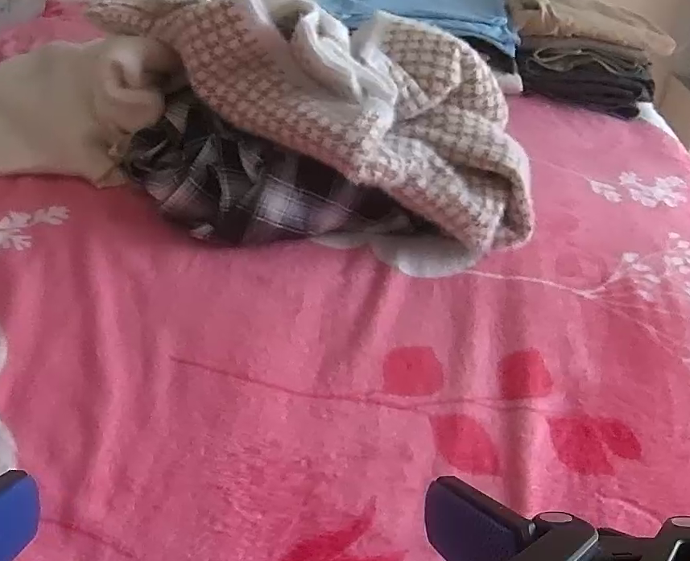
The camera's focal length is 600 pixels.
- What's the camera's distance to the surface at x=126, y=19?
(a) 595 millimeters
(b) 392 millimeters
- (b)
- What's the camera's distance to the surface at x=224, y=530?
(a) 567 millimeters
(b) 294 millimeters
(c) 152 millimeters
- (b)
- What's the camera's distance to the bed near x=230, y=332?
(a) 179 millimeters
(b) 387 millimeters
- (b)
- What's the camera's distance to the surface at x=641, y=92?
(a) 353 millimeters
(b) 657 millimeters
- (b)
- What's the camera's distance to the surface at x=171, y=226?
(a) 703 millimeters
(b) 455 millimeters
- (b)
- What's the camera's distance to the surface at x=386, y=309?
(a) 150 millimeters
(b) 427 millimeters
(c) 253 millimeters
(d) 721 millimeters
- (b)
